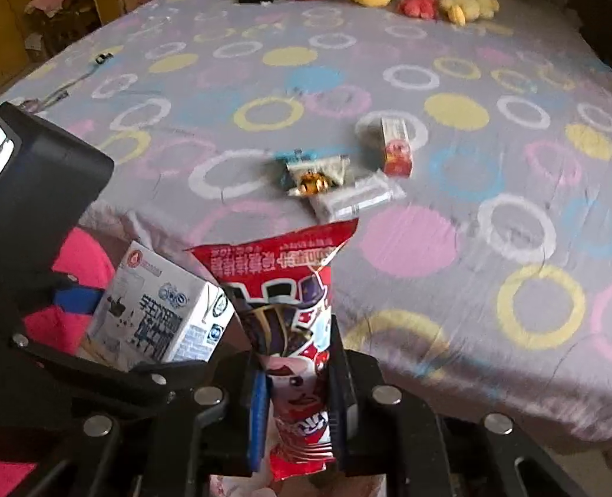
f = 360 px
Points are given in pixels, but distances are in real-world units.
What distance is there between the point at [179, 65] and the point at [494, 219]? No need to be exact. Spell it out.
Sixty-eight centimetres.

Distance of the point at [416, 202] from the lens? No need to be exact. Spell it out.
Forty centimetres.

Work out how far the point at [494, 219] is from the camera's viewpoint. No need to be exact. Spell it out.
Thirty-eight centimetres.

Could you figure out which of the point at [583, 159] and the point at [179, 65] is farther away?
The point at [179, 65].

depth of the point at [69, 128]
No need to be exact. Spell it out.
Fifty-six centimetres.

